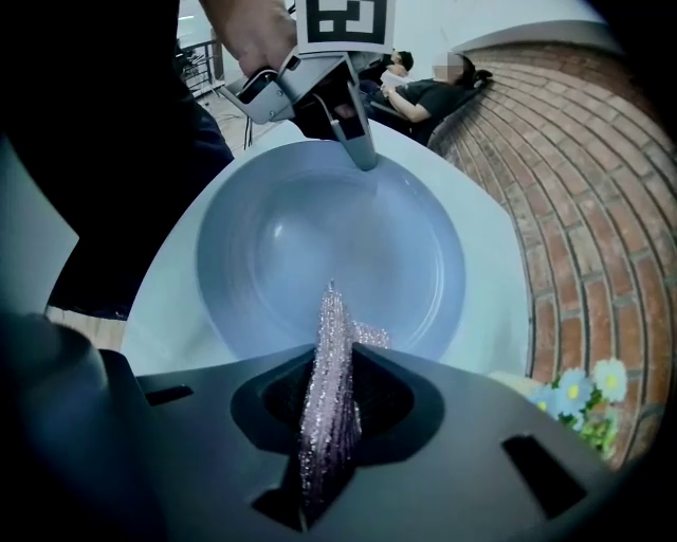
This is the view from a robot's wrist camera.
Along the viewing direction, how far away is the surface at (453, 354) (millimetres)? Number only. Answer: 147
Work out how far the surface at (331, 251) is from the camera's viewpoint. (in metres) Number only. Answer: 0.154
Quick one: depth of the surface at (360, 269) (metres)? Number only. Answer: 0.154
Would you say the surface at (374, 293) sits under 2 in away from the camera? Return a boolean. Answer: False
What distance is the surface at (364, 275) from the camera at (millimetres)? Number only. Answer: 152
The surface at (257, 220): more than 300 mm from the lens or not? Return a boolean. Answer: False
